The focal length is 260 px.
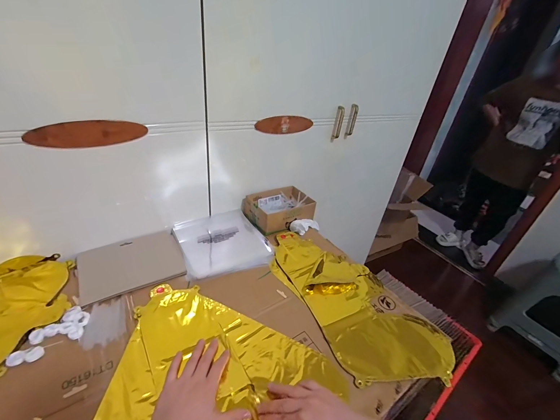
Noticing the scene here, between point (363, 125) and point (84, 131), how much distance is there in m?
1.103

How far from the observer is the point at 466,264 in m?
2.294

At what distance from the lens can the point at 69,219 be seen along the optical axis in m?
0.558

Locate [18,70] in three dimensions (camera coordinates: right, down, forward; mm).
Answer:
(-515, -275, 504)

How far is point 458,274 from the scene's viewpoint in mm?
2013

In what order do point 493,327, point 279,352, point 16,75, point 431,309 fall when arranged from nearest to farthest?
point 279,352
point 16,75
point 431,309
point 493,327

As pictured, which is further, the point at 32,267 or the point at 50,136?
the point at 32,267

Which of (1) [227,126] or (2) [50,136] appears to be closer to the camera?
(2) [50,136]

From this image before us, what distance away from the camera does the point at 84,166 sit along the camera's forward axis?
1.822ft

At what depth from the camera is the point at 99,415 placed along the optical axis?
35.1cm

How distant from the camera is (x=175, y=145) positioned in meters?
0.646

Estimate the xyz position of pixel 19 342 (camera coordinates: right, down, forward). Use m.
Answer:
(-0.421, 0.215, 0.413)

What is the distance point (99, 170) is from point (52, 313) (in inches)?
11.75

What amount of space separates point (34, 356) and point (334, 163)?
130.9 cm

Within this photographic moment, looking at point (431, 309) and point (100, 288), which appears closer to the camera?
point (100, 288)

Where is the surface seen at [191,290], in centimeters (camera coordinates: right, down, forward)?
(-18.5, 16.9, 53.5)

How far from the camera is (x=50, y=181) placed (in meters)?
0.517

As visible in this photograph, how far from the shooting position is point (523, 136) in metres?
2.030

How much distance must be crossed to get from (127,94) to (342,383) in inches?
30.14

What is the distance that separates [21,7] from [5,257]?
0.484 metres

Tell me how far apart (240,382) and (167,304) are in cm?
20.7

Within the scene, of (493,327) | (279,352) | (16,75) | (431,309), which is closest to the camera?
(279,352)

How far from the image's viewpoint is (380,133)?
1.206 metres
